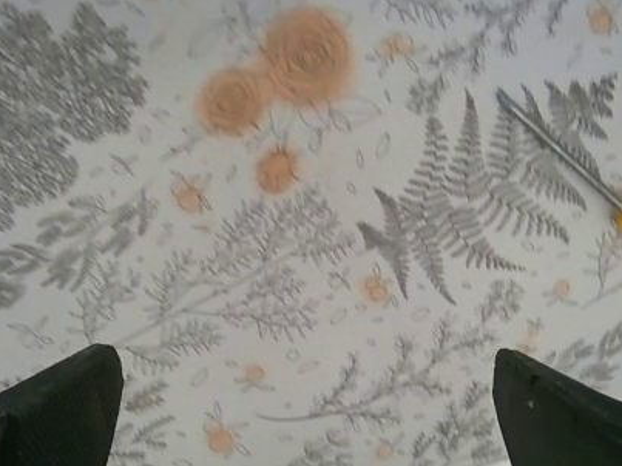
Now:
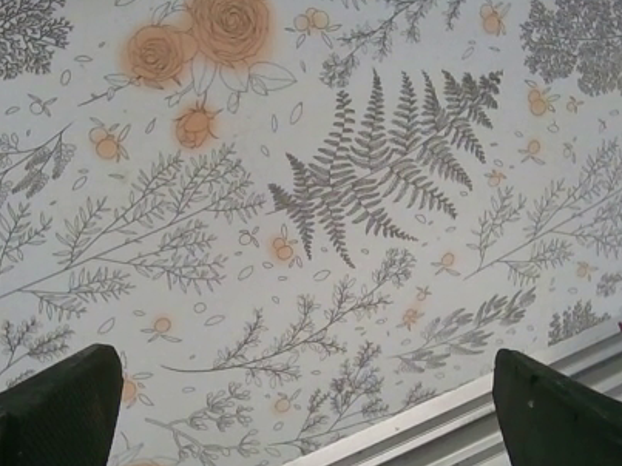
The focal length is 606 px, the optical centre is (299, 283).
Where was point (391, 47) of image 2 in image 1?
[484, 63]
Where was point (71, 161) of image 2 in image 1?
[155, 216]
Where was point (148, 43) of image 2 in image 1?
[224, 91]
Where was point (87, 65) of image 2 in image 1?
[165, 120]
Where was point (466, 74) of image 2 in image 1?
[573, 83]
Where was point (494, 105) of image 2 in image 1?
[609, 113]
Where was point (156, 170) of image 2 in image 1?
[240, 218]
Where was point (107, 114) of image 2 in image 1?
[187, 167]
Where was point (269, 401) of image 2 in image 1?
[370, 448]
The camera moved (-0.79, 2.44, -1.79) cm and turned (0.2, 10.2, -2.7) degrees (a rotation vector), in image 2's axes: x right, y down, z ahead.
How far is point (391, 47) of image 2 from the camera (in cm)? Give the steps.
Same point in image 1: (484, 63)
Lens distortion: small
Corrected for the turn = (484, 63) rotated by (-0.2, -10.2, 2.7) degrees = (380, 80)
Parallax in y = 80 - 47 = 33 px
Pixels from centre = 80 - 283 = -203 px
Depth = (focal length × move down - pixels from centre × move ahead) / parallax = (606 × 2.44 - (-203) × (-1.79)) / 33 = (1478.64 - 363.37) / 33 = 1115.27 / 33 = 33.8 cm
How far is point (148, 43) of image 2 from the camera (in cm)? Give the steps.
Same point in image 1: (224, 91)
Lens distortion: small
Corrected for the turn = (224, 91) rotated by (-0.2, -10.2, 2.7) degrees = (121, 80)
Parallax in y = 80 - 43 = 37 px
Pixels from centre = 80 - 283 = -203 px
Depth = (focal length × move down - pixels from centre × move ahead) / parallax = (606 × 2.44 - (-203) × (-1.79)) / 37 = (1478.64 - 363.37) / 37 = 1115.27 / 37 = 30.1 cm
